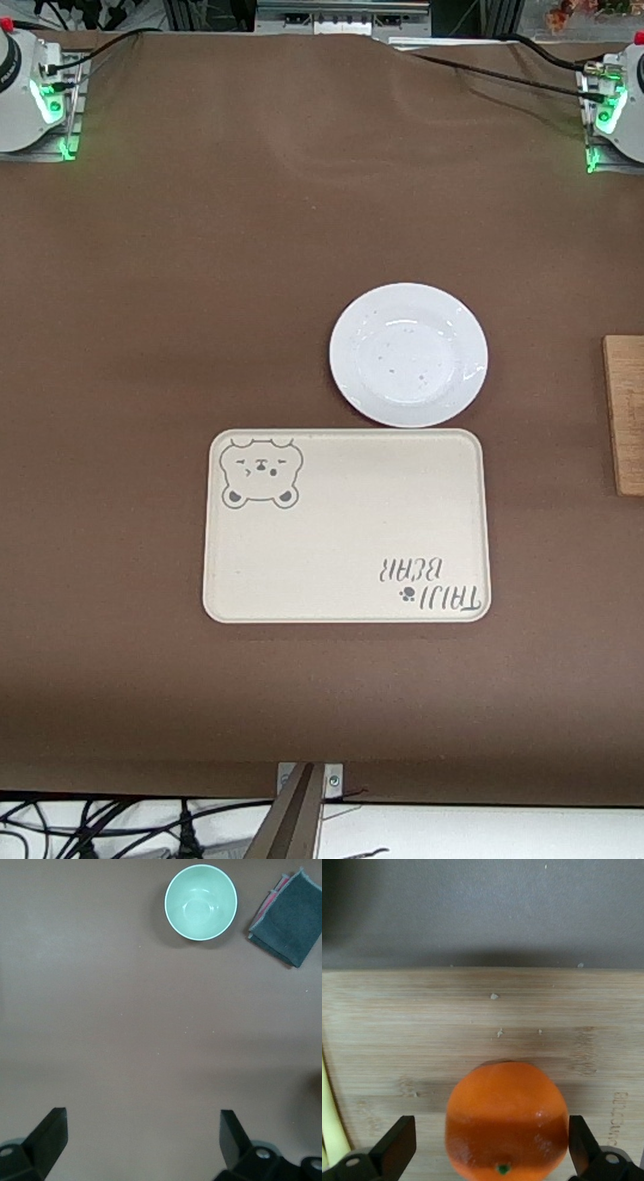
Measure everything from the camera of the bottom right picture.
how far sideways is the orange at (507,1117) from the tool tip 1 centimetre to the right.
